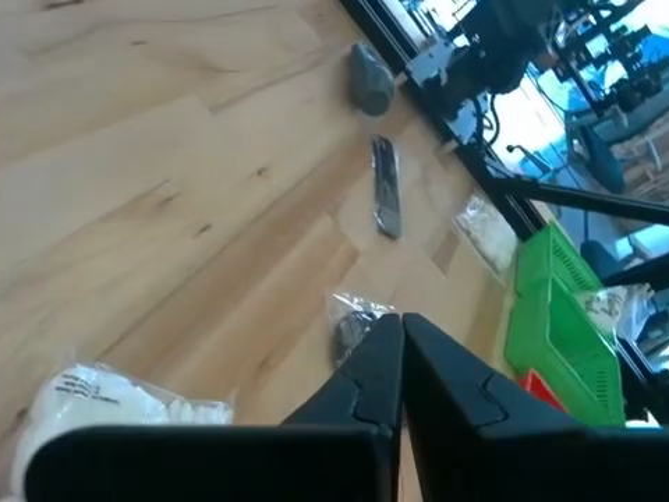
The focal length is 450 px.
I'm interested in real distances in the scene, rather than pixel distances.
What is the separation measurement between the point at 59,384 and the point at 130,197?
0.117m

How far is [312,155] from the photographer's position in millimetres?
396

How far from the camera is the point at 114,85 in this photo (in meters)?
0.293

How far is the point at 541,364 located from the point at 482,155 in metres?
0.293

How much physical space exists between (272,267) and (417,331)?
0.228 m

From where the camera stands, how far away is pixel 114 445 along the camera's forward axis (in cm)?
3.5

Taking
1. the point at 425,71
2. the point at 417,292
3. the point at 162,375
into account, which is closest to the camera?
the point at 162,375

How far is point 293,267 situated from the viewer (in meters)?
0.325

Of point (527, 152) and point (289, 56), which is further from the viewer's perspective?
point (527, 152)

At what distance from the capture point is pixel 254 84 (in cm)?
38.5

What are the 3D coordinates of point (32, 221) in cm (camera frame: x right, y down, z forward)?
(-14.6, -1.4, 22.7)

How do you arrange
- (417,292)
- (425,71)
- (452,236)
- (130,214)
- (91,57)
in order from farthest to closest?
(425,71), (452,236), (417,292), (91,57), (130,214)

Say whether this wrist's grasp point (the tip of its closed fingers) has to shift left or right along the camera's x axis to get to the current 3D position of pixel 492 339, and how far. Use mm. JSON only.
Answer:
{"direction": "right", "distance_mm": 149}

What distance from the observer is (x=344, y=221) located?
1.269ft

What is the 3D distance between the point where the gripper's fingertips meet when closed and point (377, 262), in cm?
28.4

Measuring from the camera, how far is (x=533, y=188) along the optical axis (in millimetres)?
589

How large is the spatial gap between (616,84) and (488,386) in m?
1.988

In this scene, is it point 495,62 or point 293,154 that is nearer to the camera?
point 293,154

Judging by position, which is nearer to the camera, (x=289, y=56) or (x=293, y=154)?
(x=293, y=154)

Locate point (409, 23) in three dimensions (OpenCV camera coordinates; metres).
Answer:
(0.113, -0.344, 0.676)

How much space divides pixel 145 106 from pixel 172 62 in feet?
0.176

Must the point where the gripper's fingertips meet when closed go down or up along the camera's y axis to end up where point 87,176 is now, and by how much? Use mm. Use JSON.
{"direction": "up", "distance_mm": 61}

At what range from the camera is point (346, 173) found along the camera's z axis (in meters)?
0.418

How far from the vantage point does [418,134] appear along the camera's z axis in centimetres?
55.2

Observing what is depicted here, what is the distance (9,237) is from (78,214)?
0.033 metres

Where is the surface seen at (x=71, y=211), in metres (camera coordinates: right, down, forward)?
(-0.135, -0.021, 0.242)

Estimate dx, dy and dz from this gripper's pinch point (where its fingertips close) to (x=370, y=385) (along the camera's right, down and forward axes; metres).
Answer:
(-0.012, 0.000, -0.041)
